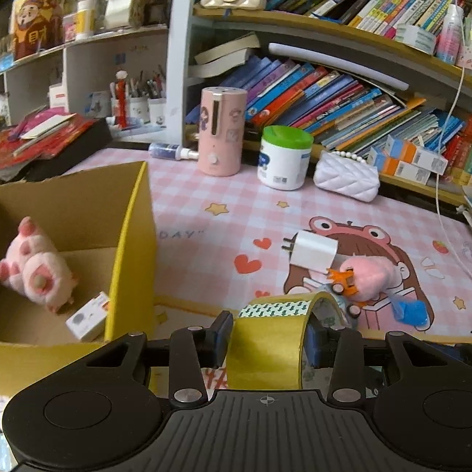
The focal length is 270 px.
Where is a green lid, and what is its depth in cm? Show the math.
Location: (287, 138)
Edge pixels: (262, 133), (313, 141)
Apparent size = √((313 − 262)² + (141 − 133)²) = 52 px
Physical size ≈ 9.0 cm
Distance = focal length × physical size / apparent size = 270 × 9.0 / 52 = 46.7 cm
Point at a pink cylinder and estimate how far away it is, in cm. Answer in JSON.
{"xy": [222, 133], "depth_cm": 44.5}
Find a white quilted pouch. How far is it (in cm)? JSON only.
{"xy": [346, 178], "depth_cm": 47.7}
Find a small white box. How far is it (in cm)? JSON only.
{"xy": [88, 321], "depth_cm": 21.9}
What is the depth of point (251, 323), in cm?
12.5
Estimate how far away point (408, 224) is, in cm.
48.3
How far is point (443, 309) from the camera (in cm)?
32.3
